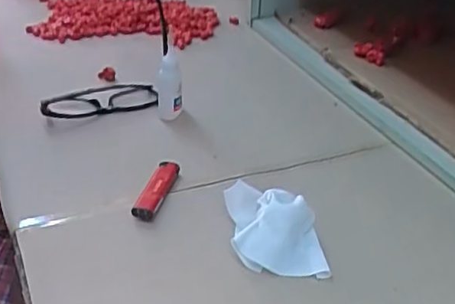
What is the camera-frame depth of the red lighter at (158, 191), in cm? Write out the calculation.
Edge pixels: (173, 162), (138, 219)
True size across the view: about 5.7 cm
Apparent size = sqrt((173 - 138)^2 + (219 - 162)^2) = 67 px
Focal length: about 610 px
Distance from the camera = focal length * true size / apparent size = 610 * 5.7 / 67 = 51.9 cm
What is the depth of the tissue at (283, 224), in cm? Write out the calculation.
Edge pixels: (224, 191), (330, 277)
True size across the view: about 10.3 cm
Apparent size = sqrt((330 - 224)^2 + (277 - 191)^2) = 136 px
Distance from the camera = focal length * true size / apparent size = 610 * 10.3 / 136 = 46.2 cm
